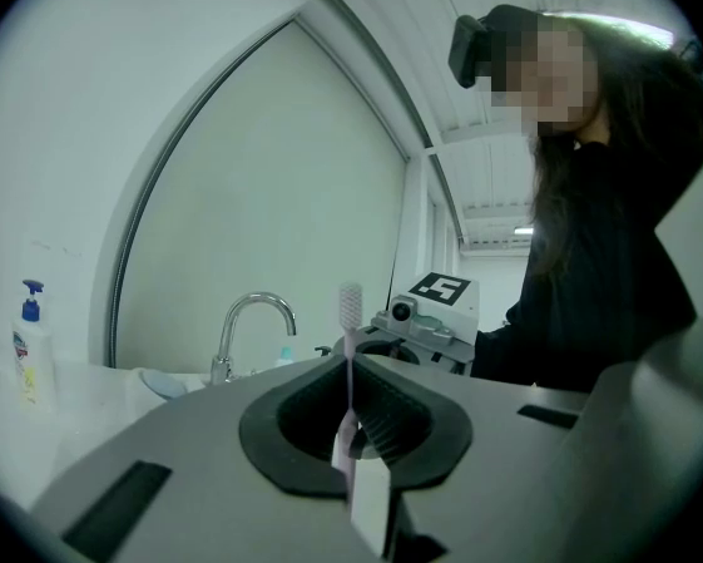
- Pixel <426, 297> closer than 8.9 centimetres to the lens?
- no
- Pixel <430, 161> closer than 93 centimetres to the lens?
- no
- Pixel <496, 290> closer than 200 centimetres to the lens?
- no
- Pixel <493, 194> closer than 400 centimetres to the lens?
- yes
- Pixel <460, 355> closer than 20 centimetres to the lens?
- yes
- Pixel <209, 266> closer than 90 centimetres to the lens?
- yes
